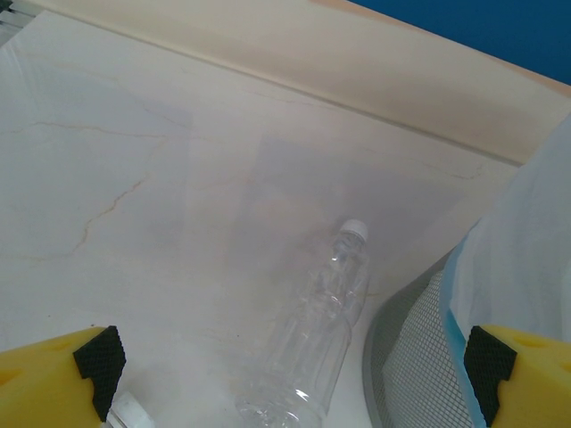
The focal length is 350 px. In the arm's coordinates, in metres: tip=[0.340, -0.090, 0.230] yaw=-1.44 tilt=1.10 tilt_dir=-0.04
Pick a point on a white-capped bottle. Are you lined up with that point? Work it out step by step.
White-capped bottle: at (321, 322)
Going straight down, the gripper lands at: (203, 419)
Error right in the picture: about 0.095 m
Error up in the picture: about 0.078 m
Picture right, in the arm's axes = (cos(yaw), sin(yaw)) = (cos(-1.44), sin(-1.44)) = (0.130, -0.991)
Picture up, in the arm's axes = (-sin(yaw), cos(yaw)) = (0.991, 0.130)
Move = error right * picture right + error up * picture up = 0.095 * (0.130, -0.991) + 0.078 * (0.991, 0.130) = (0.090, -0.084) m
Target = tip + move = (0.340, -0.090) + (0.090, -0.084) = (0.430, -0.174) m
Length of the move = sqrt(0.090^2 + (-0.084)^2) = 0.123 m
Lined up (within 0.02 m)? 0.123 >= 0.02, so no
